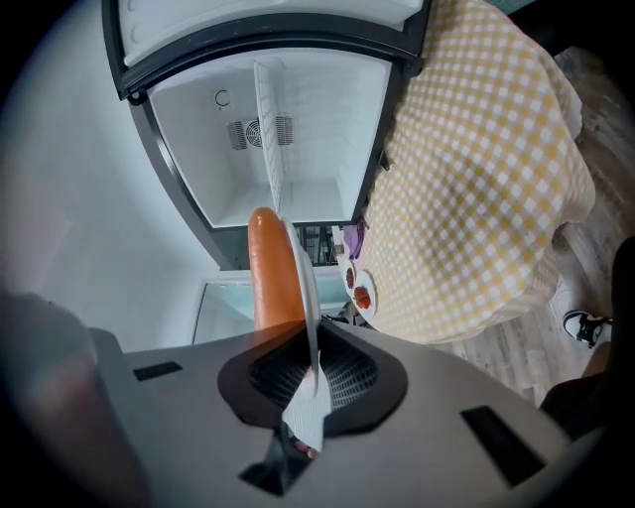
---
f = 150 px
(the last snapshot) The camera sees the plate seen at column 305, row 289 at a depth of 0.10 metres.
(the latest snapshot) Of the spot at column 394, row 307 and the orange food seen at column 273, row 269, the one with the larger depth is the spot at column 394, row 307.
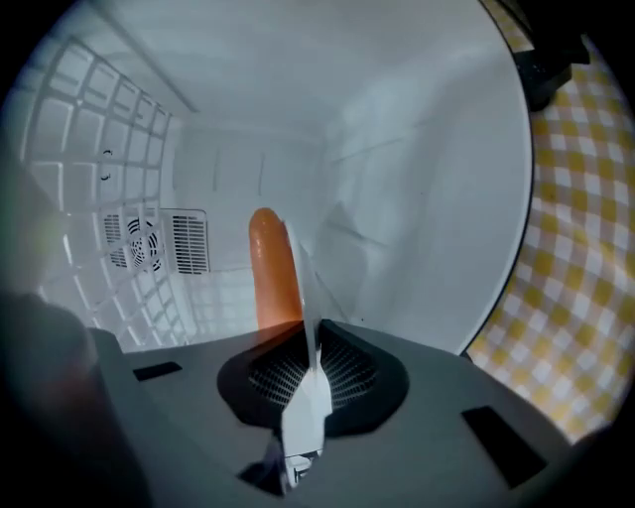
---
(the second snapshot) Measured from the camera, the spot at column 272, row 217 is 0.11 metres away.
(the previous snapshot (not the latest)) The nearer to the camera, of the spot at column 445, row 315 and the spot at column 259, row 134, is the spot at column 445, row 315.
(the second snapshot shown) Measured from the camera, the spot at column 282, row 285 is 0.11 metres away.
